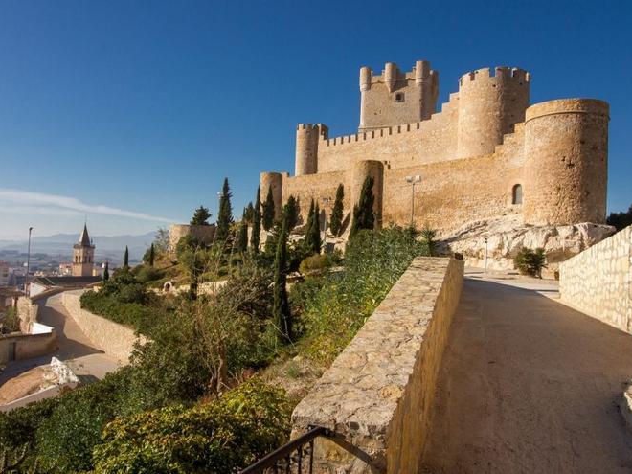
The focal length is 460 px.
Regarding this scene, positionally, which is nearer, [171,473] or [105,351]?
[171,473]

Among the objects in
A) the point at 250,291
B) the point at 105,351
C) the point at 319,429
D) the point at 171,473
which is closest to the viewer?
the point at 319,429

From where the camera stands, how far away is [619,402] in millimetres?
3896

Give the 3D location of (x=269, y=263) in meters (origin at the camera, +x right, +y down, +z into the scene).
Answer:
(-2.25, 1.29, 22.11)

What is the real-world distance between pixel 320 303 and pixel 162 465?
4.54 metres

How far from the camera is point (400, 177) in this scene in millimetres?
29850

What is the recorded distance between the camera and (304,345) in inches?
317

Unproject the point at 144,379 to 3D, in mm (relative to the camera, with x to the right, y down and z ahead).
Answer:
(-3963, 3284, 10444)

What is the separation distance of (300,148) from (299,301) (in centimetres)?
2736

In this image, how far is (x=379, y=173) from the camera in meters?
30.8

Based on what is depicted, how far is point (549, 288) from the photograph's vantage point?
12.7m

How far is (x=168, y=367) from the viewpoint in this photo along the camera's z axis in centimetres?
1039

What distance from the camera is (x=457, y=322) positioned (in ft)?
22.1

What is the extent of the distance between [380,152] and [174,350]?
27774mm

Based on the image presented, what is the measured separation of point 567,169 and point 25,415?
21205 mm

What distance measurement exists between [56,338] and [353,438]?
105 ft

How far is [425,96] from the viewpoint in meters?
39.3

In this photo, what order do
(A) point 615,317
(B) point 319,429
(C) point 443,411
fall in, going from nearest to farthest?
(B) point 319,429
(C) point 443,411
(A) point 615,317

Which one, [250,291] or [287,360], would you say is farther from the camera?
[250,291]

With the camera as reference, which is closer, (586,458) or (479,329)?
(586,458)

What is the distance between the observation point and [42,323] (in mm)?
31315

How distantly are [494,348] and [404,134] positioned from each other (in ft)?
99.6

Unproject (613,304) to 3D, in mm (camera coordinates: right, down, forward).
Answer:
(3950, 904, 6302)
